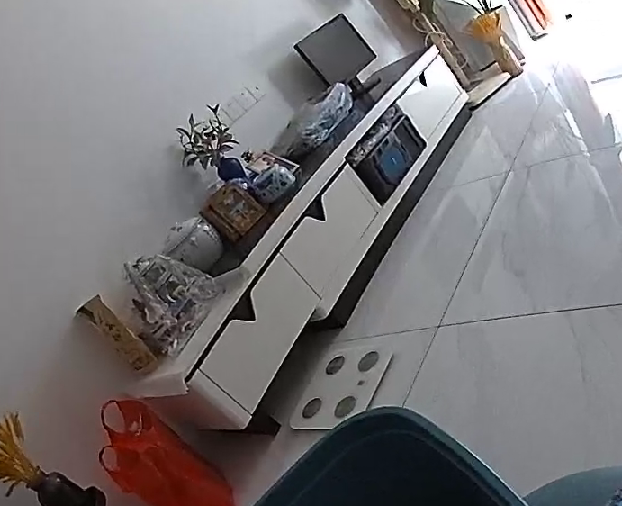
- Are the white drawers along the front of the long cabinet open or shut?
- They look shut.
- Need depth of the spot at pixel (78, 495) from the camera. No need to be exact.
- about 4 feet
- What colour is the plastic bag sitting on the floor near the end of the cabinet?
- The bag is a bright orange-red.
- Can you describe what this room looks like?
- The tilted view shows a bright room with a pale wall and glossy, light marble-look floor tiles. A long, low cabinet runs along the wall with assorted items on top, including a plant, a dark screen and things in clear plastic. Other objects sit on the floor around it, and strong light comes in at the far end.
